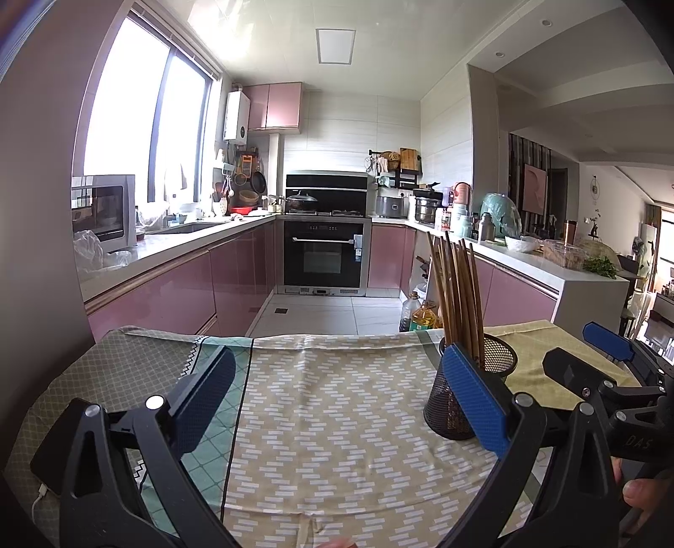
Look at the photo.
ok so the oven located at [326, 252] and the yellow cloth, which one is further away from the camera in this shot
oven

Width of the oven located at [326, 252] please. In feet, please. Roughly is fine. Just the number.
3

